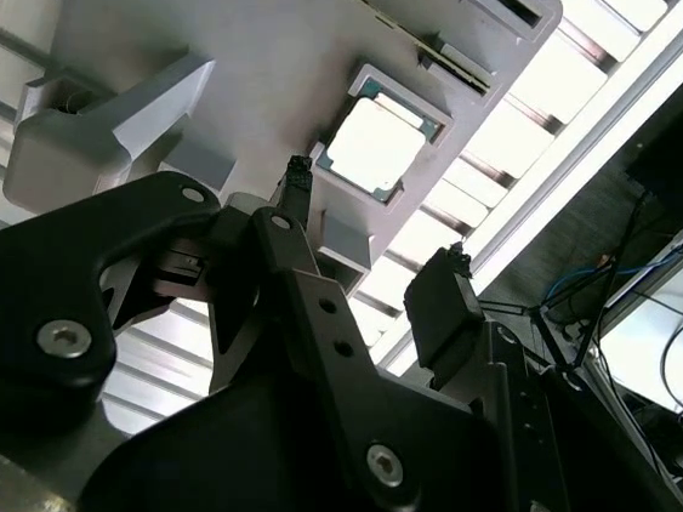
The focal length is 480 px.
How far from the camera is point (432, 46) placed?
24.4 cm

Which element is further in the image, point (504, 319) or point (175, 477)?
point (504, 319)

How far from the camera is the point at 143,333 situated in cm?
36.1

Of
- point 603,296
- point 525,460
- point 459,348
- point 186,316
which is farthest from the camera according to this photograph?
point 603,296

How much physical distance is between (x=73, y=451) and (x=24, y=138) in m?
0.108

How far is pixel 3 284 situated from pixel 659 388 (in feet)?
5.553

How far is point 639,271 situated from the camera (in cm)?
104.4

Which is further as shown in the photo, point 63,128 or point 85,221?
point 63,128

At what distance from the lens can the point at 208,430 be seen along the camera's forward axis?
0.206 ft

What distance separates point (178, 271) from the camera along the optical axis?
103mm

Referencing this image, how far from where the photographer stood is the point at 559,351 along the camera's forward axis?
112.3 cm

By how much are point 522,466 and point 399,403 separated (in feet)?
0.069

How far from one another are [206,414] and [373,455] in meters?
0.023

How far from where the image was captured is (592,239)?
1.308 metres

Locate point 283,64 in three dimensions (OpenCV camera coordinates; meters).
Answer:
(-0.031, -0.101, 0.254)

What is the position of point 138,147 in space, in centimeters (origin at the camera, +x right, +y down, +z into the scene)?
(-8.1, -4.3, 19.0)

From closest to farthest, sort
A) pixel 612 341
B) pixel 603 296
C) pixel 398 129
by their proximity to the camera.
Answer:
pixel 398 129
pixel 603 296
pixel 612 341

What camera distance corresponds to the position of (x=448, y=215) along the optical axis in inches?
12.18

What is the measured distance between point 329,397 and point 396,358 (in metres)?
0.312

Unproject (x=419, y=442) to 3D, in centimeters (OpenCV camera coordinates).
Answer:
(1.2, 3.0, 7.6)

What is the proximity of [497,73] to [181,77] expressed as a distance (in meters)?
0.160

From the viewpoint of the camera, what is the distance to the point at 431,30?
245 mm

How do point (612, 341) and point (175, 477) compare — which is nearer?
point (175, 477)
